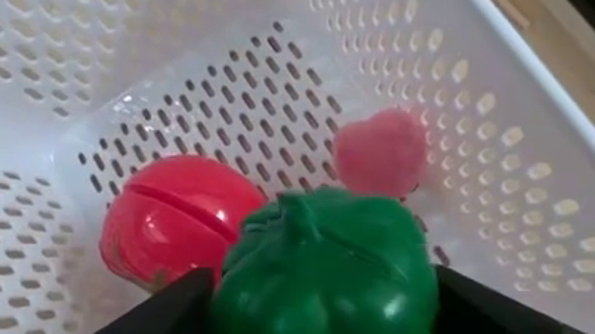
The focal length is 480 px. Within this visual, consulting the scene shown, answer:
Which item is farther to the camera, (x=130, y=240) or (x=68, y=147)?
(x=68, y=147)

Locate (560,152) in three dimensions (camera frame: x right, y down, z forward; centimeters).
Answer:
(6.0, -0.3, 11.2)

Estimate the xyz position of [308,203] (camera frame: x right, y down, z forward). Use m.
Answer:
(0.002, 0.007, 0.091)

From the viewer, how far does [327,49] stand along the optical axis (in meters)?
0.194

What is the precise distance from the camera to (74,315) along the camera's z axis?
0.151 meters

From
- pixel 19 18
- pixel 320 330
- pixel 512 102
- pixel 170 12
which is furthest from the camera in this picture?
pixel 170 12

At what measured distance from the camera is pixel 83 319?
15.3cm

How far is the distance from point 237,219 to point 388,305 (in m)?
0.067

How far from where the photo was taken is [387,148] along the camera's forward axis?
16.3 centimetres

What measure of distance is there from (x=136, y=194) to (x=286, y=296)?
7.5cm

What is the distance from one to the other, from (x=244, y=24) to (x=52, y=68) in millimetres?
76

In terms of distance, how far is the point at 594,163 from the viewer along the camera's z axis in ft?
0.342

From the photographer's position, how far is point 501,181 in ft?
0.458

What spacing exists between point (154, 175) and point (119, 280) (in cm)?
7.2

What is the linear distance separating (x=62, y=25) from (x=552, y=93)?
146 mm

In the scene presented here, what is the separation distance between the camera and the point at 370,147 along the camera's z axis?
165mm

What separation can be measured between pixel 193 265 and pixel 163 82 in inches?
3.78

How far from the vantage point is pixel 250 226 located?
97mm

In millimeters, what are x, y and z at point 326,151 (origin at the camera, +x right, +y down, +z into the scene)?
(11, -6, 189)

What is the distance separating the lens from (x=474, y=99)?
13.0 cm

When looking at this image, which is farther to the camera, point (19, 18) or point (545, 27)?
point (545, 27)

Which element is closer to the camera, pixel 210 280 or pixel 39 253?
pixel 210 280

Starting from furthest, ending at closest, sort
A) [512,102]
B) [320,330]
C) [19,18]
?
[19,18], [512,102], [320,330]
